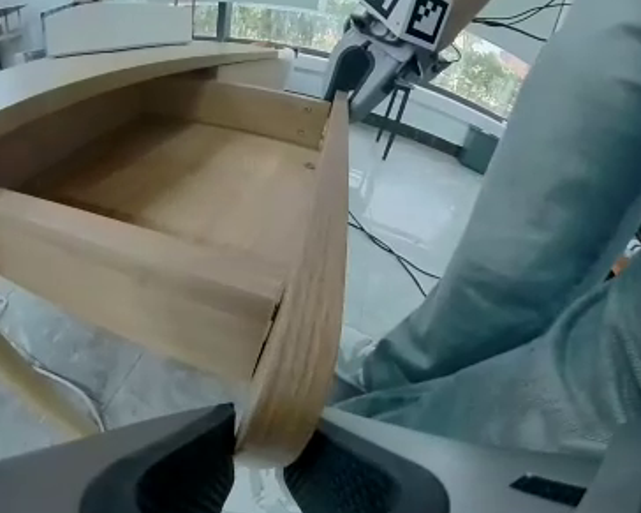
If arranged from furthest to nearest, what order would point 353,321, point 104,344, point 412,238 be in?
point 412,238 → point 353,321 → point 104,344

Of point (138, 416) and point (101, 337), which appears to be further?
point (101, 337)

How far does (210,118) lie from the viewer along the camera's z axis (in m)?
0.337

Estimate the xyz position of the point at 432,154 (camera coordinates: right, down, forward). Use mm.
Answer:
(862, -767, 1988)

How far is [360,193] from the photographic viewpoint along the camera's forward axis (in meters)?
1.146

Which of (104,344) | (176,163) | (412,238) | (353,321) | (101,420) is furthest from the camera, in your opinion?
(412,238)

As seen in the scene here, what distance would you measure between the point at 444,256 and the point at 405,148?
3.921 ft

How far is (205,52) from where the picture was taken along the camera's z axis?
0.316 m

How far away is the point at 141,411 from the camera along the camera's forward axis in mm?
339

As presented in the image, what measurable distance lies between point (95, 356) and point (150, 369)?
11.7 cm

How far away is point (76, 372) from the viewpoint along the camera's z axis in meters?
0.332

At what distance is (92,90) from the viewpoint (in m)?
0.141

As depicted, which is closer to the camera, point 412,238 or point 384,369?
point 384,369

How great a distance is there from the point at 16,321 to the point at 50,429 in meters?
0.274

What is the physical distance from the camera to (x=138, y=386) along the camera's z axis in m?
0.366

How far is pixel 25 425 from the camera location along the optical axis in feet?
0.737

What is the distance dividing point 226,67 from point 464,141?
2228mm

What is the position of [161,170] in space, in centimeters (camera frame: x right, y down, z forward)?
(-15.2, -8.9, 22.5)

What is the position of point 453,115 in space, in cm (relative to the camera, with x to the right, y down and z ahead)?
(106.5, -108.3, 195.3)

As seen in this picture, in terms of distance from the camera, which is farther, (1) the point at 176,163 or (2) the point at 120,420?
(2) the point at 120,420

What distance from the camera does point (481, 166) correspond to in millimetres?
2010

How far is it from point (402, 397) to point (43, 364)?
2.058ft

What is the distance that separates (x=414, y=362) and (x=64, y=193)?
18.22 inches
